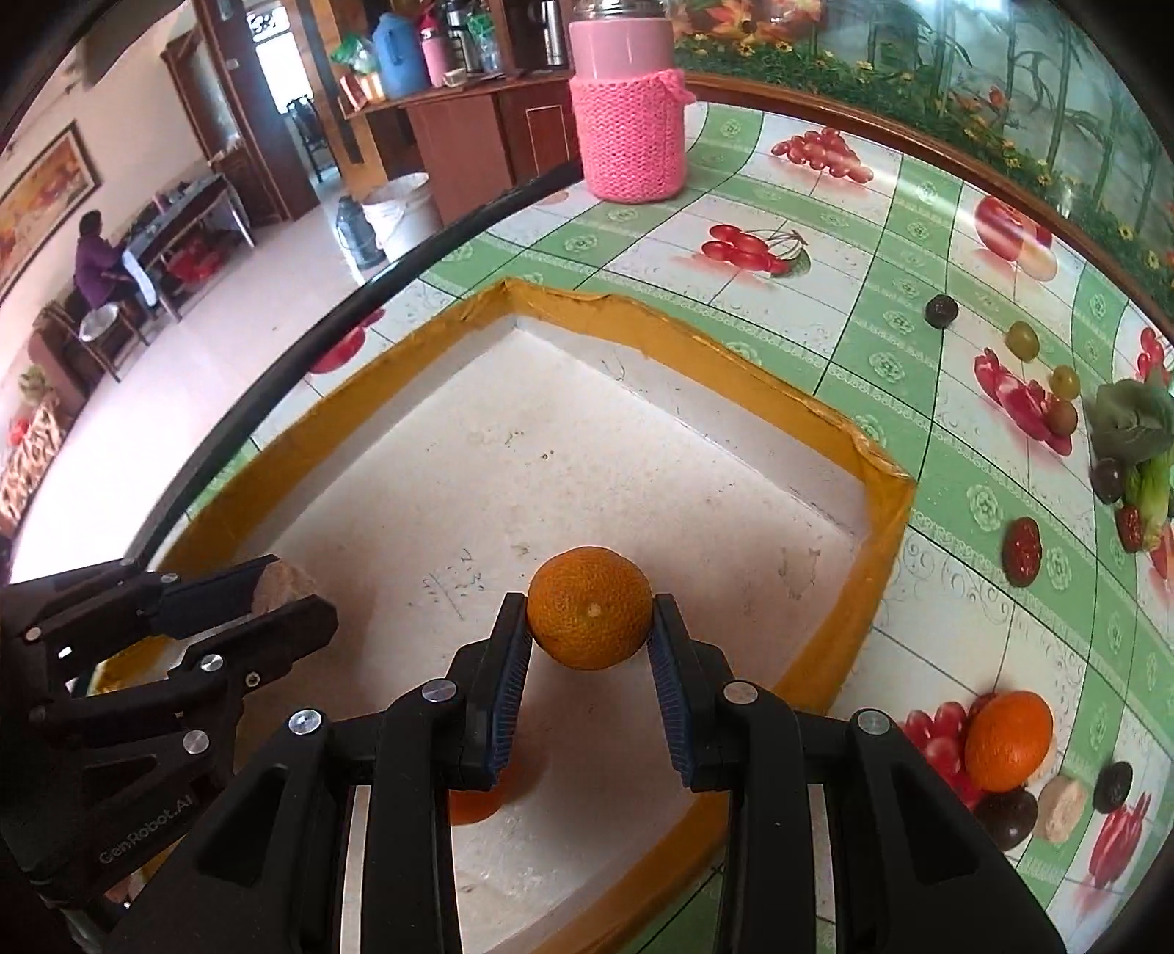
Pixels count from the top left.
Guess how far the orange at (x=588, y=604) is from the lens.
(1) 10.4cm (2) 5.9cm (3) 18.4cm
1
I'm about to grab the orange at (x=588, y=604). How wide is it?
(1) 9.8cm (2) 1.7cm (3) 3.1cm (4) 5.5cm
3
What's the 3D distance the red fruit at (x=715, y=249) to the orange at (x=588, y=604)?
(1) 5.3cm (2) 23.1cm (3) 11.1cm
2
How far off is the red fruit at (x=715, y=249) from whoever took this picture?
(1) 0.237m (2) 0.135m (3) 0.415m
1
